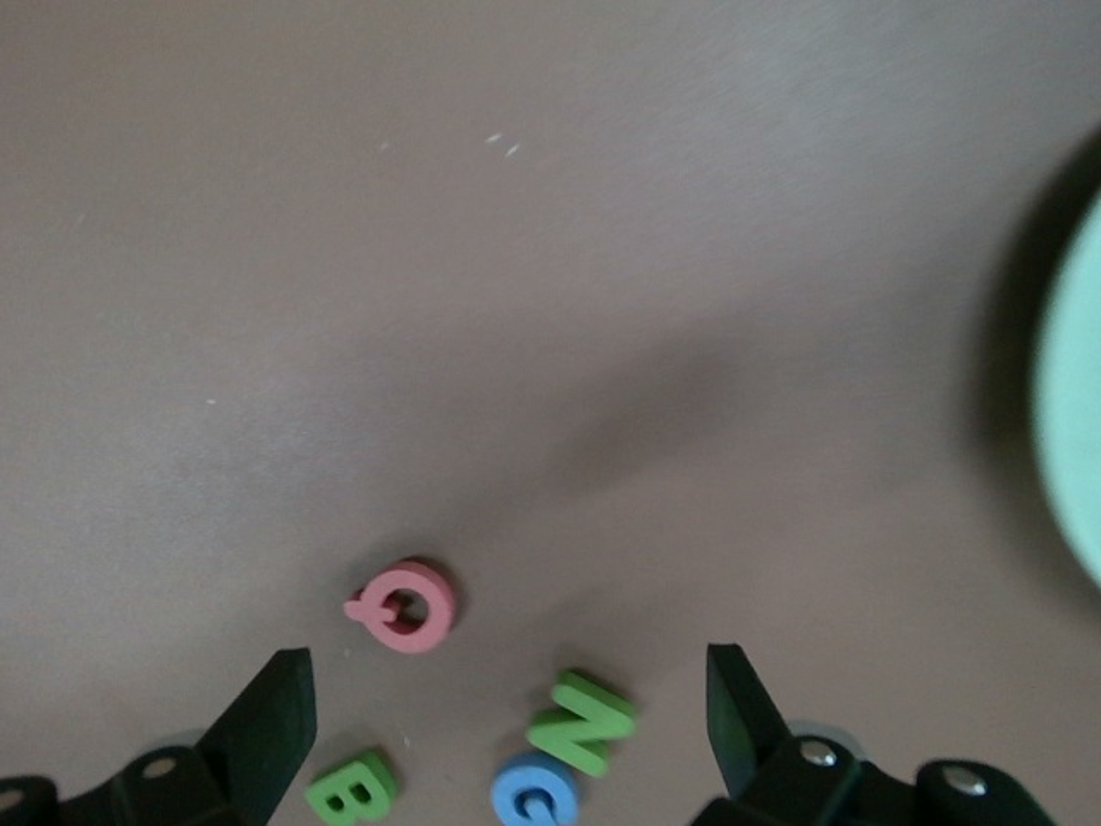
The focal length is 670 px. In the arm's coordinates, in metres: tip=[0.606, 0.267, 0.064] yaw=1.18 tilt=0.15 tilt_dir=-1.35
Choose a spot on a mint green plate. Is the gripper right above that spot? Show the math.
Mint green plate: at (1069, 357)
Going straight down, the gripper lands at: (546, 545)
Error right in the picture ≈ 0.149 m
Error up in the picture ≈ 0.069 m
Picture right, in the arm's axes = (cos(yaw), sin(yaw)) = (cos(1.18), sin(1.18)) = (0.381, 0.925)
Picture up, in the arm's axes = (-sin(yaw), cos(yaw)) = (-0.925, 0.381)
Move = error right · picture right + error up · picture up = 0.149 · (0.381, 0.925) + 0.069 · (-0.925, 0.381) = (-0.007, 0.164) m
New position = tip + move = (0.606, 0.267) + (-0.007, 0.164) = (0.599, 0.431) m
Length of the move = √((-0.007)² + 0.164²) = 0.164 m
Lined up (within 0.02 m)? 0.164 ≥ 0.02, so no
